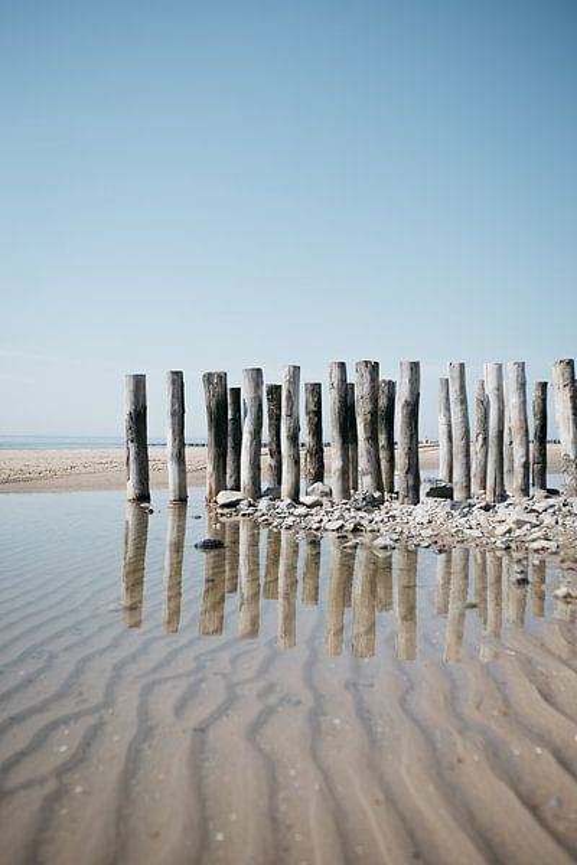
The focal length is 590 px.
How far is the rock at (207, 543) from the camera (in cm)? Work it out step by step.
Endpoints: (194, 545), (224, 543)
True size ≈ 37.0 cm
Size in pixels = √((224 − 194)² + (545 − 543)²) = 30 px
Distance from the camera = focal length × true size / size in pixels = 590 × 37.0 / 30 = 727.7 cm
